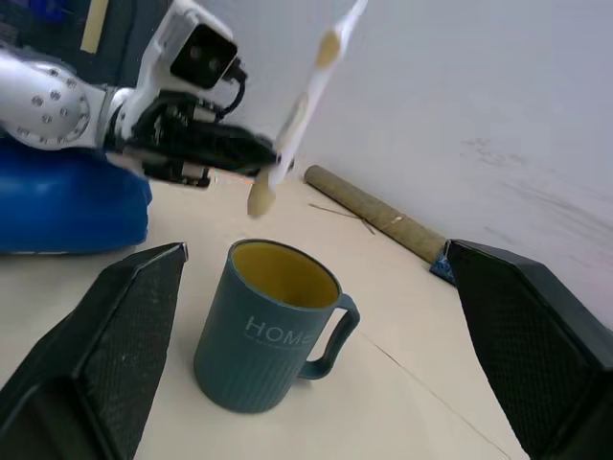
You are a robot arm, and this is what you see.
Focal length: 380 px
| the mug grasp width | 3.6 in |
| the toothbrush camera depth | 9.5 in |
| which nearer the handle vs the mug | the mug |
